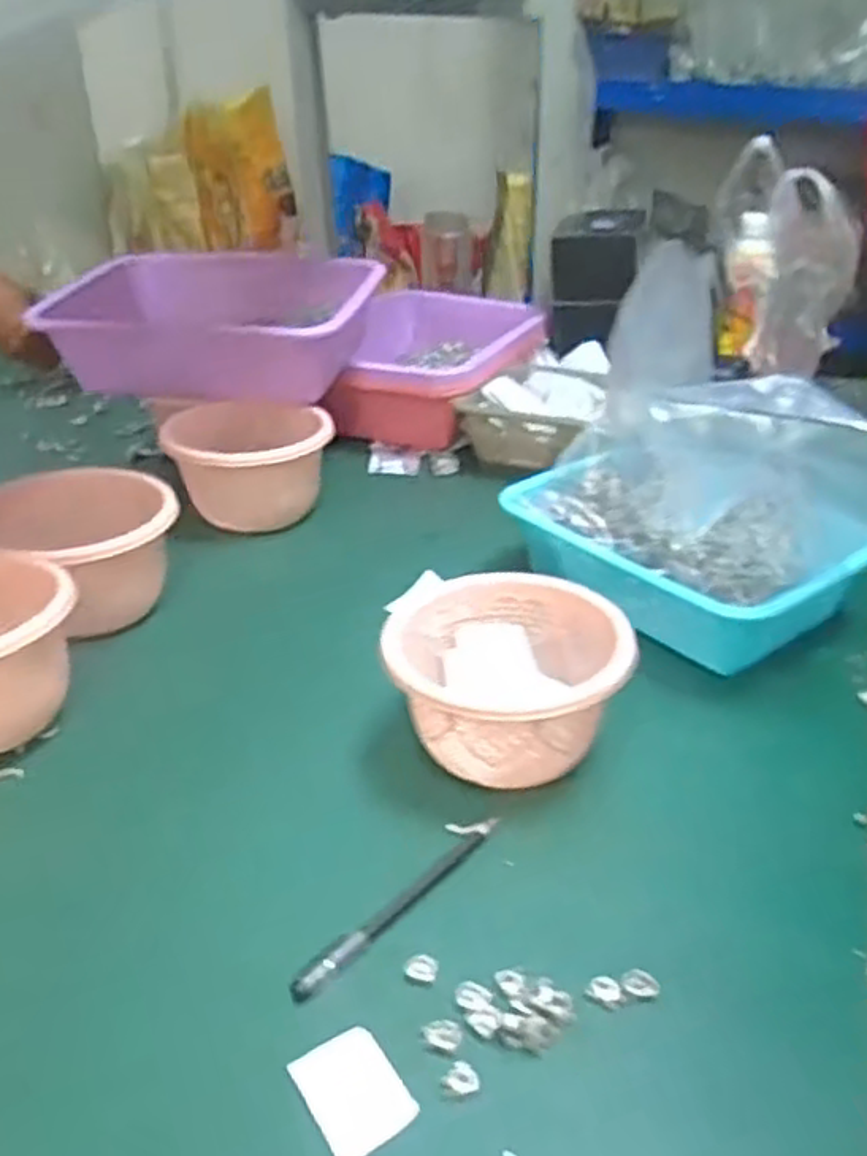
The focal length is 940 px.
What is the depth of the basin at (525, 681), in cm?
59.8
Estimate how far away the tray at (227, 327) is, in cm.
90.7
